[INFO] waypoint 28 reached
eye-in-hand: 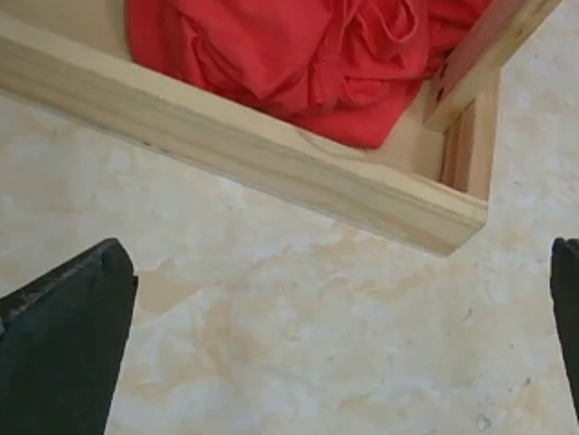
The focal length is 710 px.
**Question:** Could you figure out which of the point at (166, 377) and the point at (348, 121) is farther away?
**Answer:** The point at (348, 121)

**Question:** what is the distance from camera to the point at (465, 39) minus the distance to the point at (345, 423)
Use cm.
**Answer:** 7.0 cm

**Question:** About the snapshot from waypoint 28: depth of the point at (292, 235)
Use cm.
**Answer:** 43.2 cm

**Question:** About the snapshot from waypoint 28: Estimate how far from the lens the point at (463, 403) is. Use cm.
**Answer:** 41.7 cm

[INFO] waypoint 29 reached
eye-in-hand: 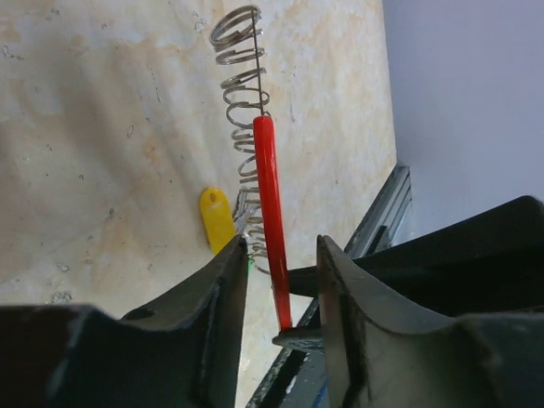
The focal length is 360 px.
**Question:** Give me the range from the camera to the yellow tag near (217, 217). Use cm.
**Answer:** 23.3 cm

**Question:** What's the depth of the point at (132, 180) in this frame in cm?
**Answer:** 18.6 cm

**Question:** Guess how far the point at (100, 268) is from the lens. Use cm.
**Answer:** 17.3 cm

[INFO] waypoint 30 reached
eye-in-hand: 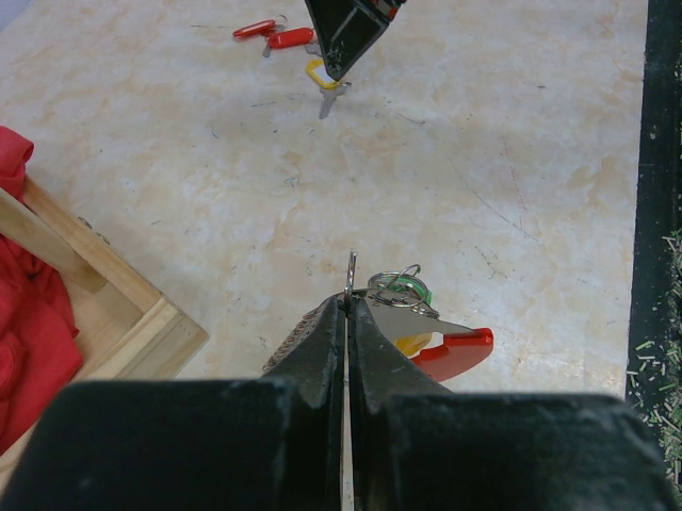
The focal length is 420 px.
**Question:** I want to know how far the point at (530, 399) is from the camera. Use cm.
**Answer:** 3.3 cm

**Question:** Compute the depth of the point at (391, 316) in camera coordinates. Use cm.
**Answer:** 15.1 cm

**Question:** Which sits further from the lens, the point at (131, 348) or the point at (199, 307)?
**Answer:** The point at (199, 307)

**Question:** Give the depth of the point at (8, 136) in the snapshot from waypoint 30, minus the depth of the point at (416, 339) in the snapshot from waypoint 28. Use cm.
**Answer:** -12.8 cm

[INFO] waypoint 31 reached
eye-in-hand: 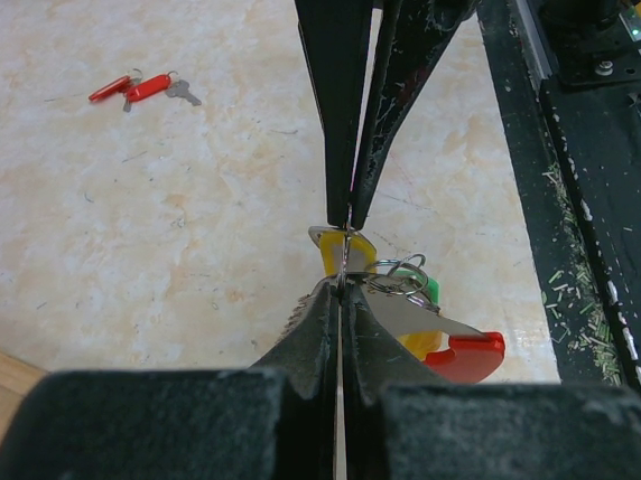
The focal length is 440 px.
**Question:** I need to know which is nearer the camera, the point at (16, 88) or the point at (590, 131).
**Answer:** The point at (590, 131)

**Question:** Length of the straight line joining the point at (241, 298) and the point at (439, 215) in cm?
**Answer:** 15.6 cm

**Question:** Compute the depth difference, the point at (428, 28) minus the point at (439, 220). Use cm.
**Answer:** -21.7 cm

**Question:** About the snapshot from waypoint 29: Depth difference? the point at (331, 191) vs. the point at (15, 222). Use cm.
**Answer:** 26.6 cm

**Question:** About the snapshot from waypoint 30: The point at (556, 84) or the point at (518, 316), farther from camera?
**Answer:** The point at (556, 84)

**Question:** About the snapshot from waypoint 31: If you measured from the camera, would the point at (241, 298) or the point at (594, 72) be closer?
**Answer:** The point at (241, 298)

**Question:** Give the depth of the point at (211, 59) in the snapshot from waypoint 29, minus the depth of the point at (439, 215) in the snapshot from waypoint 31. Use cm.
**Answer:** -8.7 cm

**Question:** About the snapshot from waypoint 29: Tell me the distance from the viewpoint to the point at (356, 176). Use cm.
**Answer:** 47.8 cm

